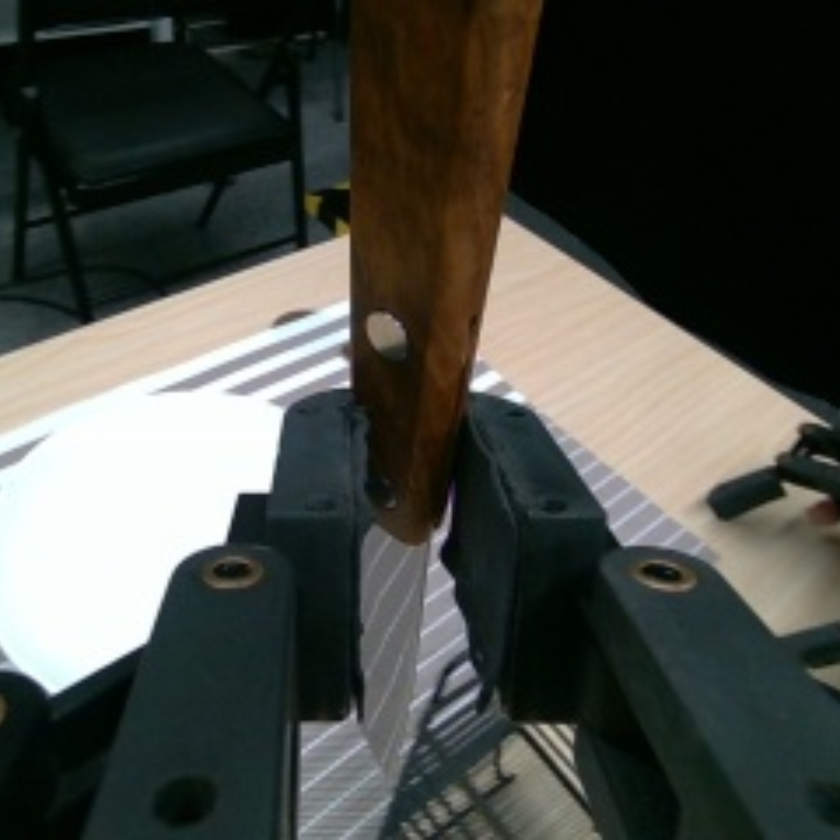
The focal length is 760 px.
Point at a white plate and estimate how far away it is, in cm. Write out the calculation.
Position in the image: (113, 502)
Edges: (4, 651), (209, 393)
Apparent span = √((209 - 4)² + (651 - 393)²) = 330 px
Physical span ≈ 18.1 cm
Distance = focal length × physical span / apparent span = 760 × 18.1 / 330 = 41.7 cm
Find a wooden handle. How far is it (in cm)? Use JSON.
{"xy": [411, 341], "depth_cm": 8.6}
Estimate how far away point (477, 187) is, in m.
0.071
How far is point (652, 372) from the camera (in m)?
0.539
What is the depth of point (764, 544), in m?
0.438
